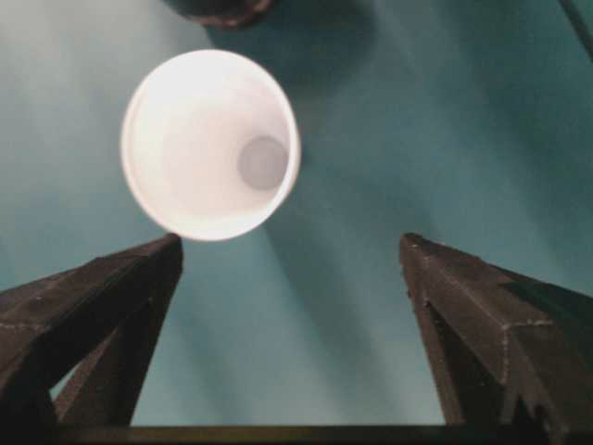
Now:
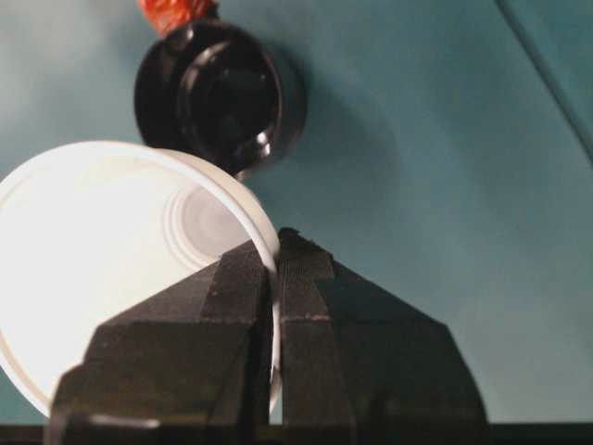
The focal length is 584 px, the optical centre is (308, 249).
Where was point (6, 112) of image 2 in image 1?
out of view
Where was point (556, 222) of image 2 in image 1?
[539, 85]
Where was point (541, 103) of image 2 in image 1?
out of view
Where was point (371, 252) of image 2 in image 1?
[340, 117]
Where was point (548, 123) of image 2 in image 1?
out of view
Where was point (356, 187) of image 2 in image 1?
[329, 48]
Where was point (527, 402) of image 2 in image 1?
hidden
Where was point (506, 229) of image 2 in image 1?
[485, 92]
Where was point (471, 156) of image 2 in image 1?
[449, 13]
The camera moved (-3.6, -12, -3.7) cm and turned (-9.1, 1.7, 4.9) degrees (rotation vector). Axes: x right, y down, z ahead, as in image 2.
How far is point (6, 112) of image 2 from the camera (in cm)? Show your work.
Match in image 1: out of view, so can't triangulate
Depth ≈ 35.7 cm
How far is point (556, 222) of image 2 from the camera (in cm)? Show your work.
Match in image 1: (539, 85)
Lens distortion: small
Corrected for the turn = (539, 85) rotated by (9.1, -1.7, -4.9) degrees = (513, -38)
Shift in y = -38 - 222 = -260 px
Pixels from centre = -38 - 249 = -287 px
Depth = (focal length * move down - pixels from centre * move ahead) / shift = (584 * (-12) - (-287) * (-3.7)) / (-260) = (-7008 - 1061.9) / (-260) = -8069.9 / (-260) = 31.0 cm
